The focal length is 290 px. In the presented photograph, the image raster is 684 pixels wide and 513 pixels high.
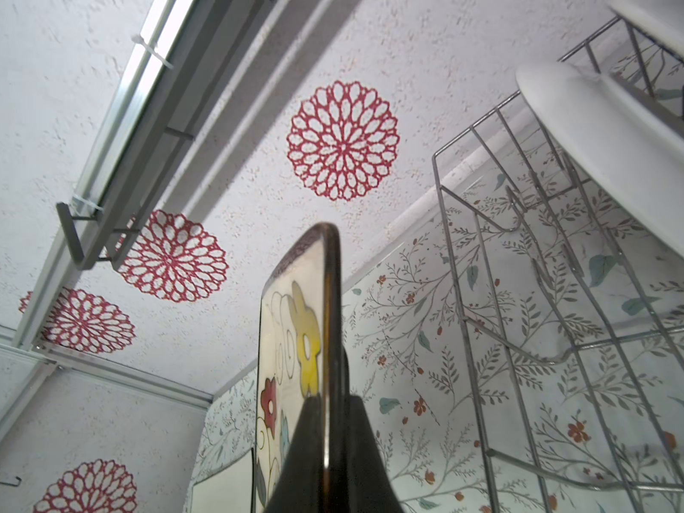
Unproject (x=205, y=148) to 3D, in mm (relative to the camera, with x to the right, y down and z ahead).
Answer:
(-201, -149, 414)

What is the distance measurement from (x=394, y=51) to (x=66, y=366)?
2.880 ft

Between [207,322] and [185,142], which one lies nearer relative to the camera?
[185,142]

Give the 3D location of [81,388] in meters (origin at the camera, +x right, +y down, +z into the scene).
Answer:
(-0.596, 0.281, 0.642)

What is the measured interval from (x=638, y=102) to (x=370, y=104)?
0.987 ft

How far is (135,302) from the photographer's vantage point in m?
0.582

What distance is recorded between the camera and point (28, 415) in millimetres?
560

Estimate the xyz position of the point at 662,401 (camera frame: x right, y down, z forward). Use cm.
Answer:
(21.8, 9.2, 20.4)

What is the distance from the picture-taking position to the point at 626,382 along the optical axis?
220mm

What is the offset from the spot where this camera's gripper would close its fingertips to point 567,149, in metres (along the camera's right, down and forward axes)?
(0.116, -0.099, 0.050)

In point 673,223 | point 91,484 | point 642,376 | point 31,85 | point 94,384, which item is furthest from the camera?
point 94,384

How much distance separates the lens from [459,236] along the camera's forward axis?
403mm

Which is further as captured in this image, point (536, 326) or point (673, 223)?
point (536, 326)

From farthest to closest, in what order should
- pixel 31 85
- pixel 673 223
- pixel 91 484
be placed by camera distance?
1. pixel 91 484
2. pixel 31 85
3. pixel 673 223

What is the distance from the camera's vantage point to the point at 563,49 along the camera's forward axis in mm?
382

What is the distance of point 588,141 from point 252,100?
37.2 cm

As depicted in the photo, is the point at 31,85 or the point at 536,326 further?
the point at 31,85

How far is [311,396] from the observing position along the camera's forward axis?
0.291 feet

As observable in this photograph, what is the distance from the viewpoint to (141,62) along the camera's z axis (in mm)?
314

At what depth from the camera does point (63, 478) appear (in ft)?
1.813

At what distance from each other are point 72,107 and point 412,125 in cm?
46.1

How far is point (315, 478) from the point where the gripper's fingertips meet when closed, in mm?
32

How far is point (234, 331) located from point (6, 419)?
42.2 cm

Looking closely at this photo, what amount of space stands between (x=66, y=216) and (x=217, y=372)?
49.8 centimetres

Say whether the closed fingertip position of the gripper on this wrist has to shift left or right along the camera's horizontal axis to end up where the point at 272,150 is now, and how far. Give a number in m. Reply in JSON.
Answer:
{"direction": "left", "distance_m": 0.102}

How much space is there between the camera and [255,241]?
0.524 m

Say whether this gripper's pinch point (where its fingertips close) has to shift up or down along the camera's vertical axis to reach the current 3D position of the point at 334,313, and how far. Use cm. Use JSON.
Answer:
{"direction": "up", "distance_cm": 3.3}
